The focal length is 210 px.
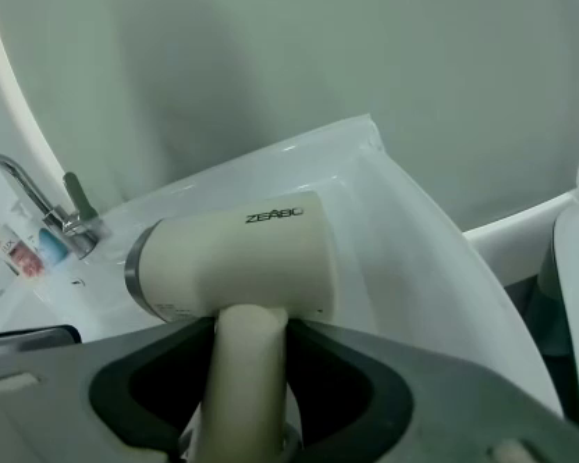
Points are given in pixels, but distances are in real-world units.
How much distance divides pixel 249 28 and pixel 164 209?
1.058 ft

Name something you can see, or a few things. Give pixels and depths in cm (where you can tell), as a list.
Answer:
- bottles [18, 248]
- hair dryer [244, 262]: 8.9 cm

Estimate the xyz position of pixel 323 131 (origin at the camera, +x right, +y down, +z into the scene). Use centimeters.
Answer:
(4.3, -11.8, 23.6)

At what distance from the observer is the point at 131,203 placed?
0.291 m

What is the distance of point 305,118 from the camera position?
0.340 m

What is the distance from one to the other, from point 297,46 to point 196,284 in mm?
366

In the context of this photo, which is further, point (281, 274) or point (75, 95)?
point (75, 95)

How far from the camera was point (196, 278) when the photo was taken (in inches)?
3.53

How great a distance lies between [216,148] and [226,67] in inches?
5.90

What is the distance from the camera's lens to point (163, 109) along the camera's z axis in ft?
1.044

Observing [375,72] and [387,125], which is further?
[387,125]

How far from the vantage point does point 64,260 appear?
29.5 centimetres

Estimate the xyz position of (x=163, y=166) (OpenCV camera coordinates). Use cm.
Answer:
(-27.1, -14.3, 39.2)

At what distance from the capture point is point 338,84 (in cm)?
30.2

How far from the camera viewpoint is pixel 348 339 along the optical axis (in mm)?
75

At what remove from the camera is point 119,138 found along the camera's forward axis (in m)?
0.347

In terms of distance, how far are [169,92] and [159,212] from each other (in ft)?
0.751

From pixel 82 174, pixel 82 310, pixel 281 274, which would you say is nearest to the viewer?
pixel 281 274
